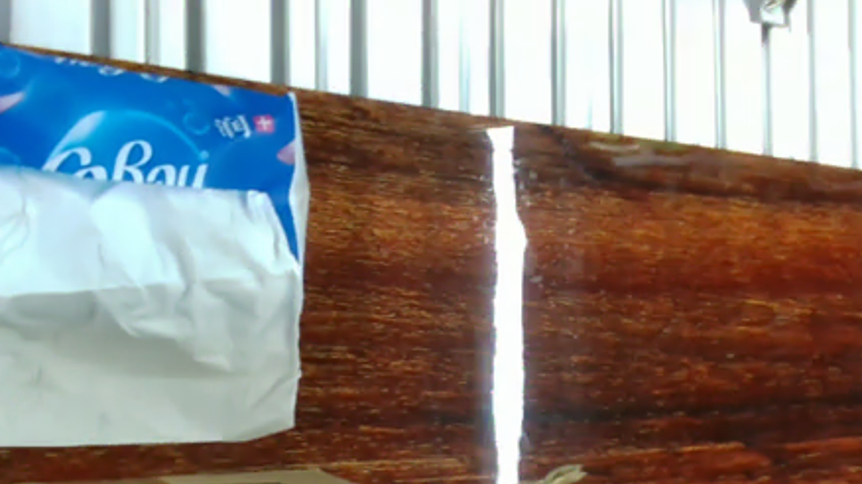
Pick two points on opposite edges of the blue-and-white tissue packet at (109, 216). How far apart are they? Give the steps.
True size ~ 15.1 cm
Endpoints: (109, 67), (109, 443)
Apparent size = 443 - 67 = 376 px
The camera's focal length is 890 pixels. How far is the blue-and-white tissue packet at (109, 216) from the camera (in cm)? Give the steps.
Distance from the camera = focal length * true size / apparent size = 890 * 15.1 / 376 = 35.7 cm
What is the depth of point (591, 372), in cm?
49.0
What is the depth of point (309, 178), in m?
0.418
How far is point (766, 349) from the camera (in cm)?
55.0
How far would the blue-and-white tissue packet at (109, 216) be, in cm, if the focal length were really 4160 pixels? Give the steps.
Distance from the camera = focal length * true size / apparent size = 4160 * 15.1 / 376 = 167.1 cm
